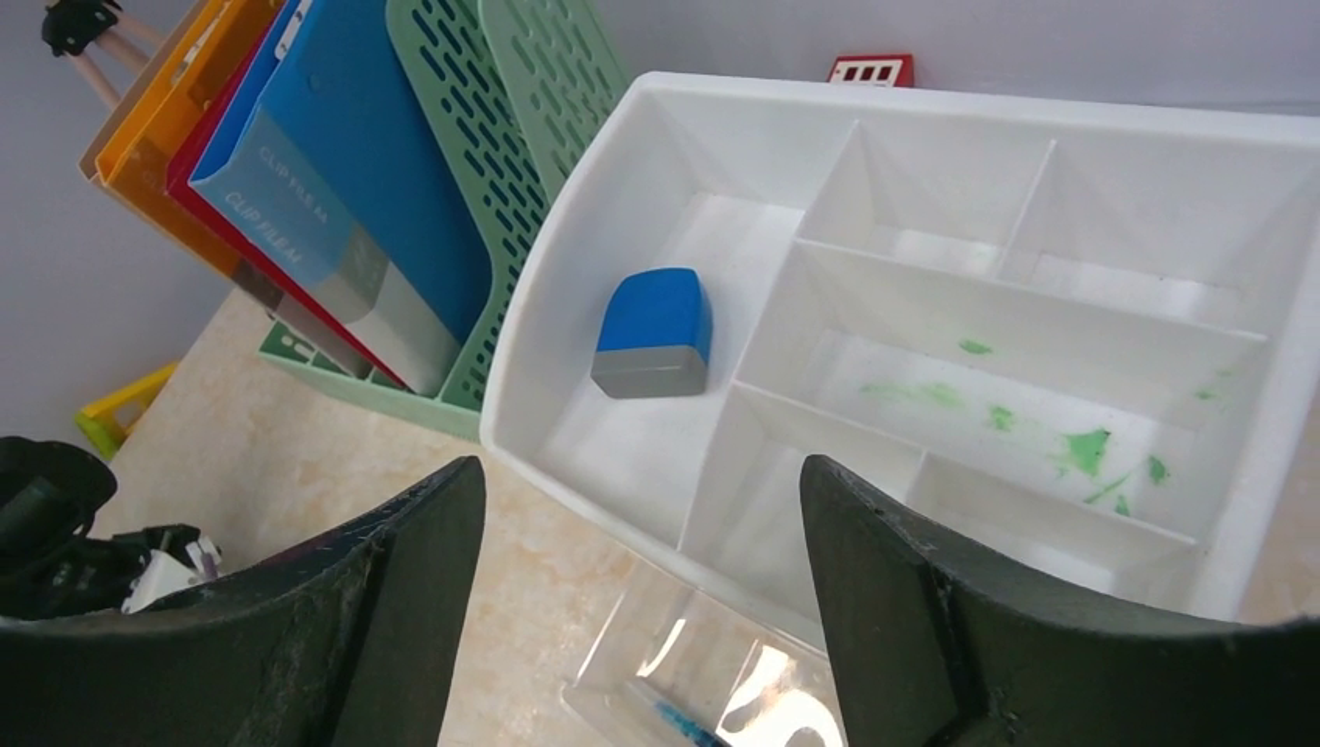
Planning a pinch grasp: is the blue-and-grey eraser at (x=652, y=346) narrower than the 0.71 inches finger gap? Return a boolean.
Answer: false
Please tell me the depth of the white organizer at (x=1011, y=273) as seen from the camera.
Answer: It's roughly 20.3 centimeters from the lens.
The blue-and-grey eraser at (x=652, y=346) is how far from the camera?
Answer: I'd say 26.3 centimeters.
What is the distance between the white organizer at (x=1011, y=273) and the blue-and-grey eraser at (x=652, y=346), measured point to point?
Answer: Around 12.6 centimeters, point to point.
